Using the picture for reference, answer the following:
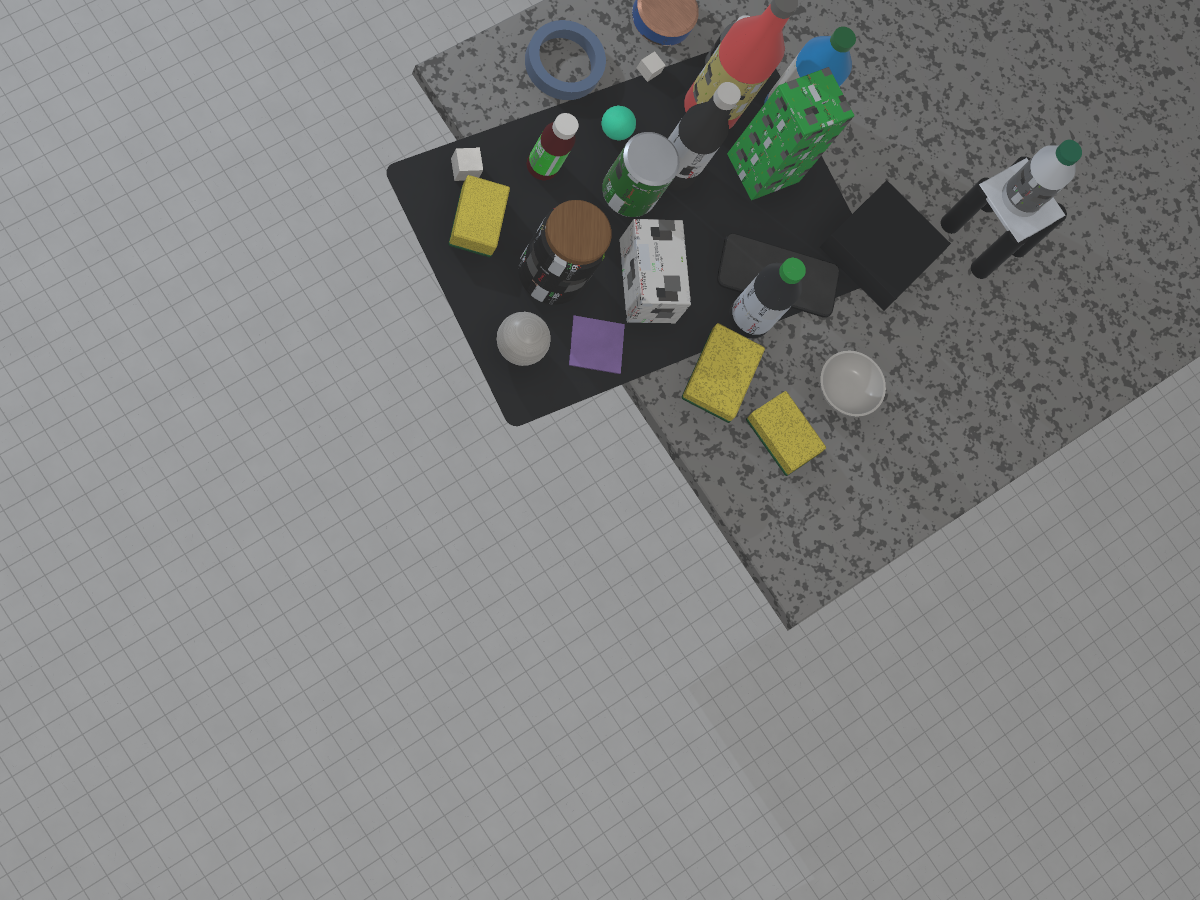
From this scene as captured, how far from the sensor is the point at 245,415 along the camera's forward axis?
12.308 feet

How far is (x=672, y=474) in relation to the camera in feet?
12.825

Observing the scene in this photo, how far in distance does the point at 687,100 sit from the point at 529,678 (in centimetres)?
98.8

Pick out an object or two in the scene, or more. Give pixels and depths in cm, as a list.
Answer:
- bowl [852, 383]: 317.7 cm
- ball [523, 338]: 300.6 cm

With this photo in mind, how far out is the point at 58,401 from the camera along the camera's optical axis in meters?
3.681

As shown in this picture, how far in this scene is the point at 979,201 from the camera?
3.190m

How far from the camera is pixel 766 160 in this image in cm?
314.4

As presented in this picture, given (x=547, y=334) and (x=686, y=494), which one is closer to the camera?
(x=547, y=334)

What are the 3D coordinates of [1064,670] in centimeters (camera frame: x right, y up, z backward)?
(75.8, -36.0, -398.7)

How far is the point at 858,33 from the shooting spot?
3.347 meters

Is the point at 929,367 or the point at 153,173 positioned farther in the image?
the point at 153,173

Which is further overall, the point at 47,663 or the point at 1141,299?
the point at 47,663

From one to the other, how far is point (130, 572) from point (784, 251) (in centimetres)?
112.4

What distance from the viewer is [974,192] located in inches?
125.45

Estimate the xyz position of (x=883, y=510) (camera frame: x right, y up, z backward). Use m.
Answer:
(0.364, -0.078, -3.138)

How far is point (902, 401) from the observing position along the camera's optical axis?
319.3 cm

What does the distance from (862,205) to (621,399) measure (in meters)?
0.814

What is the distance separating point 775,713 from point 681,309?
96.4cm
